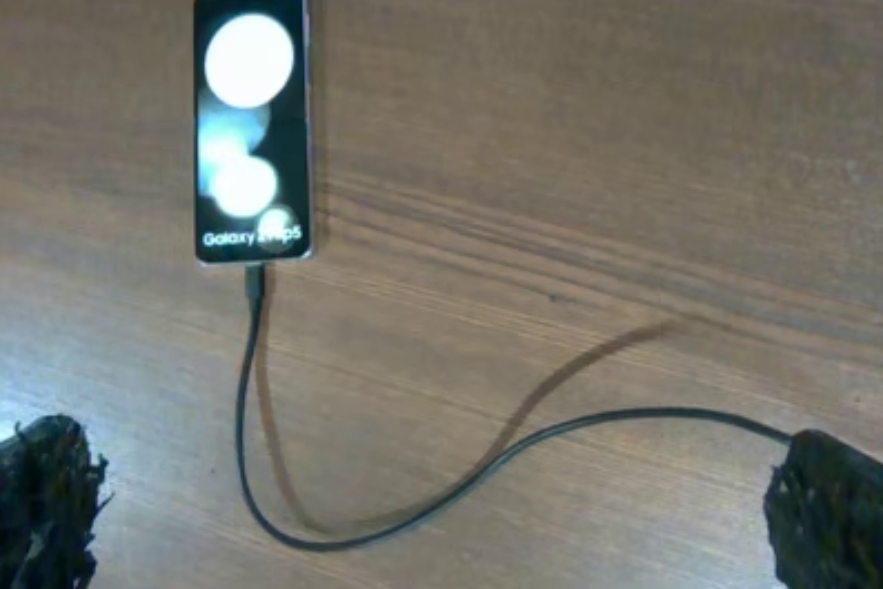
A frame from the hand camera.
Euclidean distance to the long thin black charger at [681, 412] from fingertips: 29.3 cm
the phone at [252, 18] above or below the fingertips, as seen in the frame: Above
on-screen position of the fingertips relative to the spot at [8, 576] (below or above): Above
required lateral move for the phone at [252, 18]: Left
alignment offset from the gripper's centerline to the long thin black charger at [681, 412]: Right: 11.7 cm, down: 17.2 cm
